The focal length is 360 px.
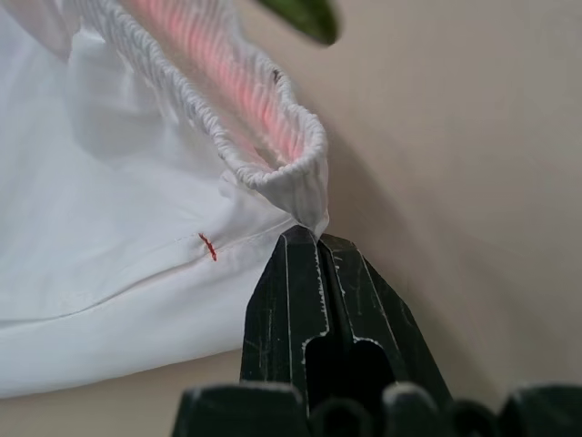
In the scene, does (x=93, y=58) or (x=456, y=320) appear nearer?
(x=456, y=320)

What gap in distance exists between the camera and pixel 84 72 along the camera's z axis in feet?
0.584

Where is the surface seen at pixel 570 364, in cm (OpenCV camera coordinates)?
(8.1, 4.2, 10.0)

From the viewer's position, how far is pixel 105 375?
0.154 metres

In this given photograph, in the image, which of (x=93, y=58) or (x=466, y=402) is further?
(x=93, y=58)

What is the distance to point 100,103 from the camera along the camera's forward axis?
179 mm

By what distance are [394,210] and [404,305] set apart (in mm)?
62

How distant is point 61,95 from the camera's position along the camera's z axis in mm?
197

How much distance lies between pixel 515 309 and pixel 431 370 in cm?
6.8

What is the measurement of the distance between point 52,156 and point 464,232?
211 millimetres

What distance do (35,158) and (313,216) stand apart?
0.189 m

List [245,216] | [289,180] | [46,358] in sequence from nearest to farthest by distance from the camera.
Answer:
[289,180]
[245,216]
[46,358]

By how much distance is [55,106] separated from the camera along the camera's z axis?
200mm

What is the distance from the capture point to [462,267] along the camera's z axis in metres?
0.113

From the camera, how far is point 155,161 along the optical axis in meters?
0.162

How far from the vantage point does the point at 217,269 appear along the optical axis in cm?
12.7

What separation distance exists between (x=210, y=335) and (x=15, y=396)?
0.362 ft

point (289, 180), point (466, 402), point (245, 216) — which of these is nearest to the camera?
point (466, 402)

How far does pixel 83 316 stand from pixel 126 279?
31 millimetres

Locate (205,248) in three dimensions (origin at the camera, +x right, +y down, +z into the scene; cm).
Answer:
(-2.9, 1.2, 13.1)

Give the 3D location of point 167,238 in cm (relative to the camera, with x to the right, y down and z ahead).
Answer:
(-4.8, 1.0, 14.5)

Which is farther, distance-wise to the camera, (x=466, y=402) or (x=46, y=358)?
(x=46, y=358)

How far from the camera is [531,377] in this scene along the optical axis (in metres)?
0.101
